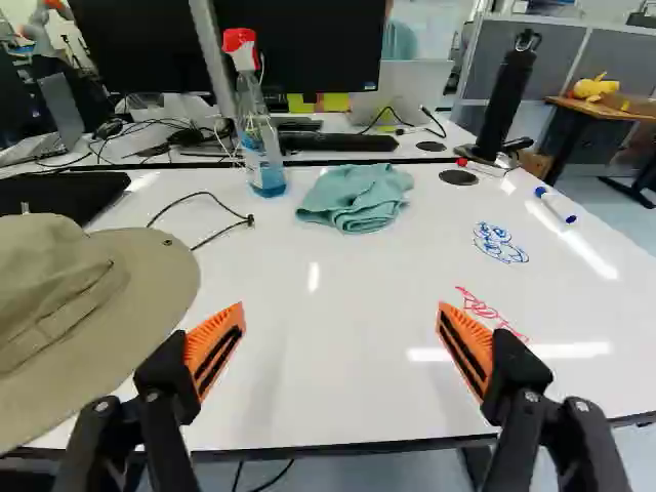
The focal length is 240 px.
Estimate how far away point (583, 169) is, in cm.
231.0
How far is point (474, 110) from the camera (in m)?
2.069
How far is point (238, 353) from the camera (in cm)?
23.7
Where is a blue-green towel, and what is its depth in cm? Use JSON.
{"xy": [356, 199], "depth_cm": 43.3}
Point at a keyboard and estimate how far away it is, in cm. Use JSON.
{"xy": [292, 140], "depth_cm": 69.9}
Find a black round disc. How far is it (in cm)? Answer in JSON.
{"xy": [454, 176], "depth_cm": 58.2}
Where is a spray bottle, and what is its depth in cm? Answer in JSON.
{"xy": [258, 135], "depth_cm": 40.5}
